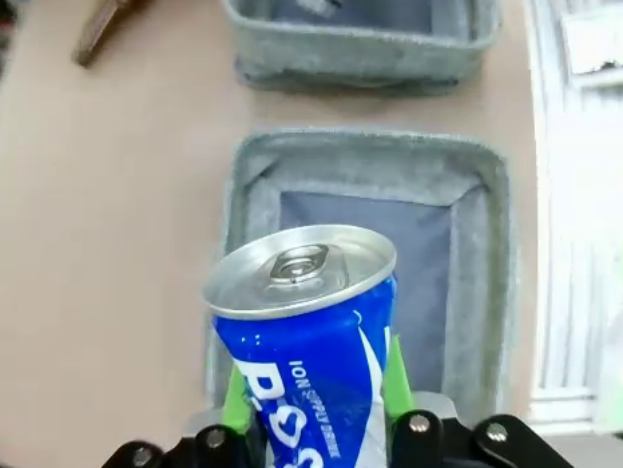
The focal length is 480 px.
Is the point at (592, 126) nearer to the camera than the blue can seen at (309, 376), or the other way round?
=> That would be the blue can seen at (309, 376).
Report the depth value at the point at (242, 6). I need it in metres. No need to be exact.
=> I'd say 0.37 m.
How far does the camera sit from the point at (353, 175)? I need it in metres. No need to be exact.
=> The depth is 0.43 m.
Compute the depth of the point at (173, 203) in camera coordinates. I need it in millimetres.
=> About 453 mm from the camera.
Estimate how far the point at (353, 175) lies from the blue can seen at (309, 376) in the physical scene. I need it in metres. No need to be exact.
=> That's roughly 0.33 m.
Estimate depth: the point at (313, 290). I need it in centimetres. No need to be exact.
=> Close to 12 cm.
